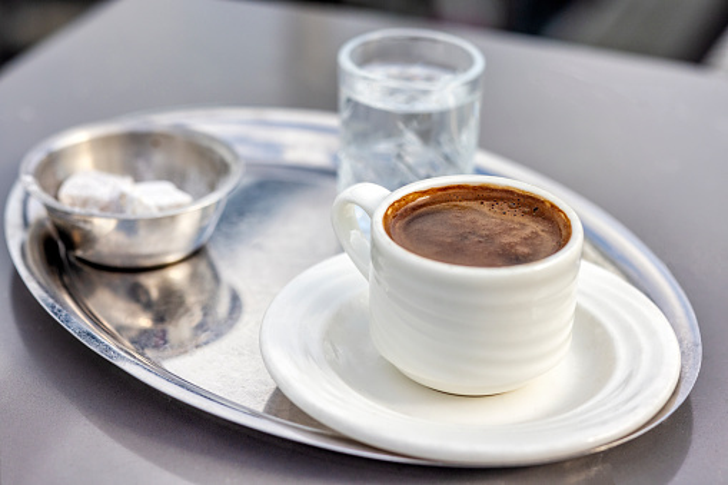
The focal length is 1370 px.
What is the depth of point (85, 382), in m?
0.446
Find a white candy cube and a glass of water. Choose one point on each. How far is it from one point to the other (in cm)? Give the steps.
White candy cube: pixel (95, 190), depth ≈ 51.6 cm
Glass of water: pixel (408, 106), depth ≈ 53.5 cm
Difference in the image plane ≈ 12.3 cm
Depth difference = 53.5 - 51.6 = 1.9 cm
Straight-line distance = √(difference in the image plane² + depth difference²) = √(12.3² + 1.9²) = 12.4 cm
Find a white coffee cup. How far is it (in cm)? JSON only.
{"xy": [461, 298], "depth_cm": 40.0}
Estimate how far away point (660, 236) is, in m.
0.541
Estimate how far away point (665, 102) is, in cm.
66.6
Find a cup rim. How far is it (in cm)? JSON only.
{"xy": [464, 269], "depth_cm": 39.8}
